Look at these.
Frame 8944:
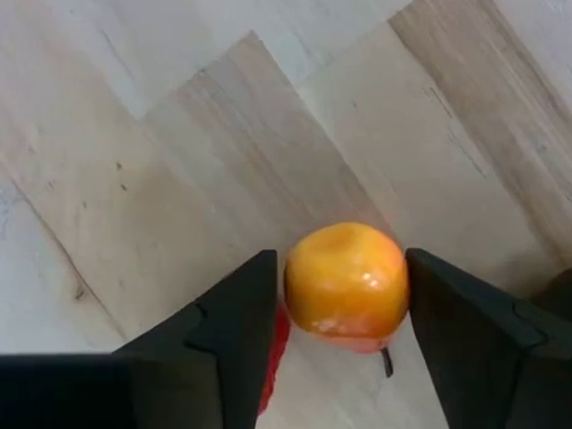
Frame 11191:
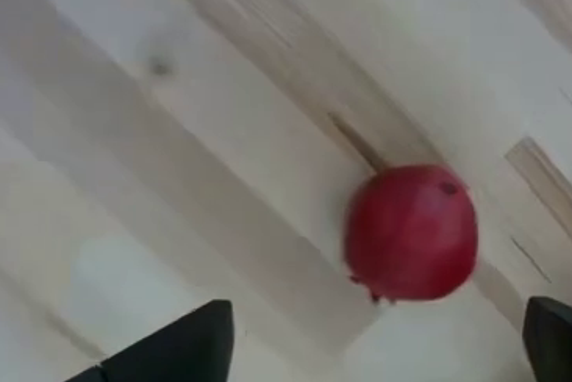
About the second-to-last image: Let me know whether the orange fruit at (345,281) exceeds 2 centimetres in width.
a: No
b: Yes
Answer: b: Yes
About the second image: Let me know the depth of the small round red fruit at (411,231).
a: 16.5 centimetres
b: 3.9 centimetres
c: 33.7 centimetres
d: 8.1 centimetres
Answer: a: 16.5 centimetres
